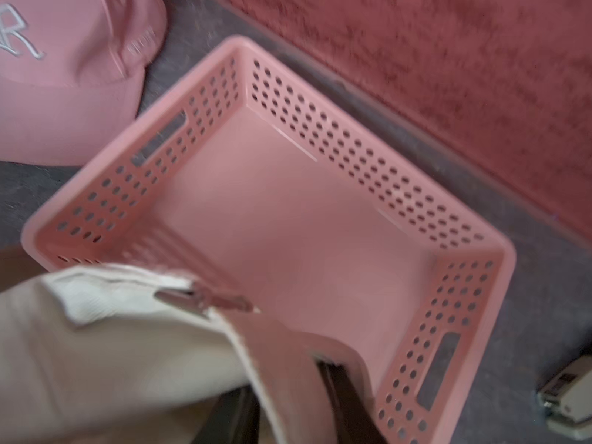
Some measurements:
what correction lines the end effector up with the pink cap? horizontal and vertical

21.6 cm left and 11.3 cm up

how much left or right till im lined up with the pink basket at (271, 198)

1.9 cm left

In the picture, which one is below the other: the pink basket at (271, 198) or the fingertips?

the fingertips

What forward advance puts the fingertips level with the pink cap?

22.2 cm

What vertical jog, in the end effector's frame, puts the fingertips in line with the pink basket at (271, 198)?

2.5 cm down

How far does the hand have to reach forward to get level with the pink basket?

21.1 cm

